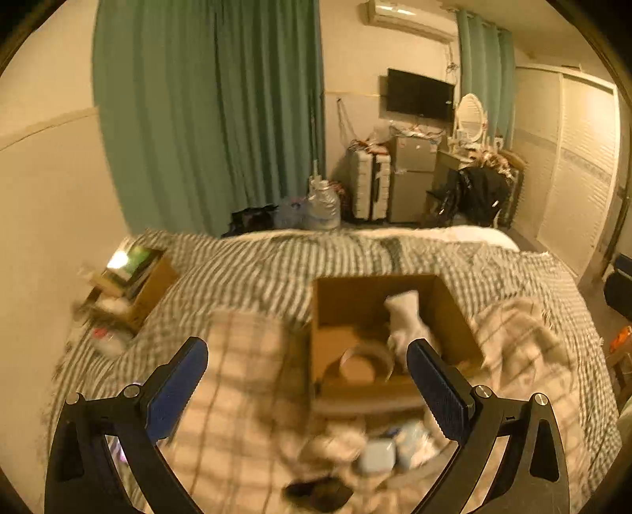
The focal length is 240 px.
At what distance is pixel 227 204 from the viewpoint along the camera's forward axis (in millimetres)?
2094

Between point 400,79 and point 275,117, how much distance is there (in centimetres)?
122.3

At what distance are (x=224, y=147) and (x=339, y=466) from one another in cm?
234.9

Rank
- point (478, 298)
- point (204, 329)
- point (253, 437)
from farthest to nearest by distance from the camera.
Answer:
point (478, 298), point (204, 329), point (253, 437)

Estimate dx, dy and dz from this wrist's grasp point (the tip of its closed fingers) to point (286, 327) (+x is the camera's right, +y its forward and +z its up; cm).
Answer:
(-3.1, 24.4, -5.5)

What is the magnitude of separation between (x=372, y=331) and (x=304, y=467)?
25.7 cm

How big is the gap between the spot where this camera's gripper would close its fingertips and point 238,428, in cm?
23.3

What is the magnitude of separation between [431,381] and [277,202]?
2417 millimetres

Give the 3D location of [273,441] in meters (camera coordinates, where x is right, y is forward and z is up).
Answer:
(-0.045, 0.267, -0.229)

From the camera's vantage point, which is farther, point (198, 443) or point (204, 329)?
point (204, 329)

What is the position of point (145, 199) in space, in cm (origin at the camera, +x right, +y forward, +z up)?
(-69.2, 84.2, 30.4)

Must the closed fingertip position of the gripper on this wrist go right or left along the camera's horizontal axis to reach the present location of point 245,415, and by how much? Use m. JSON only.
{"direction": "left", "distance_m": 0.083}

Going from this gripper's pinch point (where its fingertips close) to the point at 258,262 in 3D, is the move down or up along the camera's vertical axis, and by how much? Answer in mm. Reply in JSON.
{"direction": "up", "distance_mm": 52}

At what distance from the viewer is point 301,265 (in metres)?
0.490

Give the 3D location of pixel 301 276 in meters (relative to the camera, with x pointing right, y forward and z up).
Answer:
(-0.011, 0.471, -0.012)

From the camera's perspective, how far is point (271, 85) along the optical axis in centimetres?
172.0

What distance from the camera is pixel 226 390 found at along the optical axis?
30.2cm

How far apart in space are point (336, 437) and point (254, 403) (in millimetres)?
124

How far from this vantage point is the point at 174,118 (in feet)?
3.288

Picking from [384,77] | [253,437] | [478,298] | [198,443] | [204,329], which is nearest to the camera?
[198,443]

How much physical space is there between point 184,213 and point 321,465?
1361 mm

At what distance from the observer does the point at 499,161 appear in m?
1.081

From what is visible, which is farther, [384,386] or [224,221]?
[224,221]

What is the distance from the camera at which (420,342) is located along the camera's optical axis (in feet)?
0.326

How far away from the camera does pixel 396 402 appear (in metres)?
0.251

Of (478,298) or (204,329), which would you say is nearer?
(204,329)

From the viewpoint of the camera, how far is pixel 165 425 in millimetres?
60
